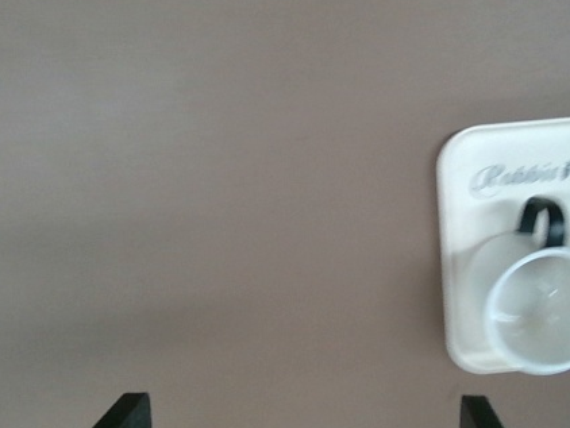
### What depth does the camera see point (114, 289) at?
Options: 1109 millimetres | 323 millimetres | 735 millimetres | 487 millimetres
487 millimetres

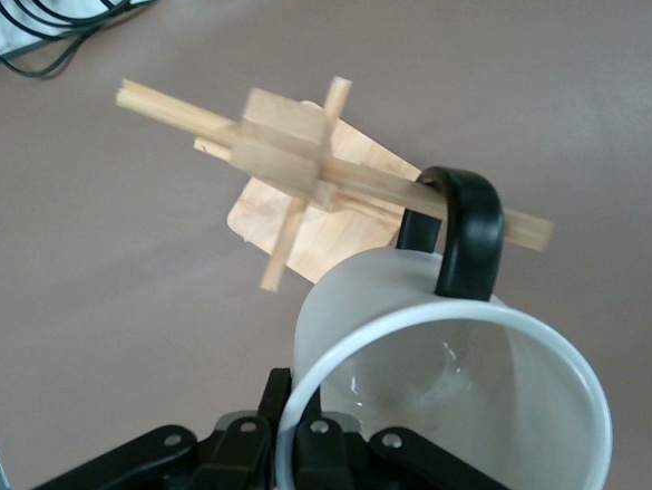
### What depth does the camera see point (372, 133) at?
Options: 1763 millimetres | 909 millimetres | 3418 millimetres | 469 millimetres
469 millimetres

